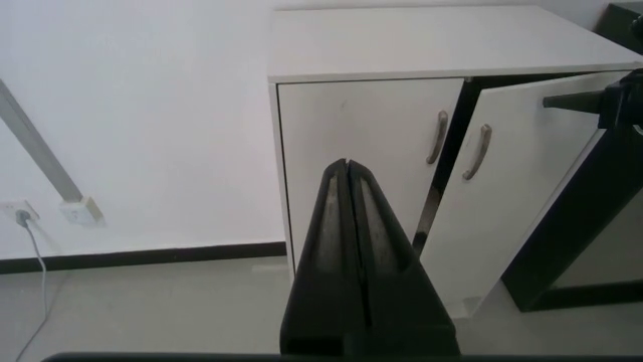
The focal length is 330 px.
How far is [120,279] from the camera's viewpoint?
1029 mm

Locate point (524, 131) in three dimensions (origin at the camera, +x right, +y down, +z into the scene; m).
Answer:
(0.310, -0.082, 0.492)

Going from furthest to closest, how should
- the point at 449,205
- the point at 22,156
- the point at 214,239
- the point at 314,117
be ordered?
1. the point at 214,239
2. the point at 22,156
3. the point at 449,205
4. the point at 314,117

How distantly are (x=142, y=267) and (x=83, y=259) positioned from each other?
17.3 centimetres

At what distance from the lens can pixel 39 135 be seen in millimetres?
727

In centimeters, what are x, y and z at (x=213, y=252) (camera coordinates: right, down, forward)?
(-34.1, 21.7, 105.0)

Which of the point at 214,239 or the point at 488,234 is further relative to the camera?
the point at 214,239

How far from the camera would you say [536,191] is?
0.592 m

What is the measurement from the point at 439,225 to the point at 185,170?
0.614 metres

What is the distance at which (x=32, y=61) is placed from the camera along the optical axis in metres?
0.627

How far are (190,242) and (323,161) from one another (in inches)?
28.03

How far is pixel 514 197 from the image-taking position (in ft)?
1.959

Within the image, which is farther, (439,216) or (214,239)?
(214,239)

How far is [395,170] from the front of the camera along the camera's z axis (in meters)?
0.517

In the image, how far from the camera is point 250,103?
715 millimetres

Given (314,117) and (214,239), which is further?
(214,239)

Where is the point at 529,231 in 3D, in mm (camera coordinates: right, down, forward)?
(436, 96, 676)

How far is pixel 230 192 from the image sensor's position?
35.07 inches

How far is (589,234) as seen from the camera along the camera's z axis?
70.8cm

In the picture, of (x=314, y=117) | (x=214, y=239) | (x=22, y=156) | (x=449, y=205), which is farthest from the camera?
(x=214, y=239)

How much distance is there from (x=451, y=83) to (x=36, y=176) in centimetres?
95.6

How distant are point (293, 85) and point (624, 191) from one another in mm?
675

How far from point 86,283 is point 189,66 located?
0.807 metres
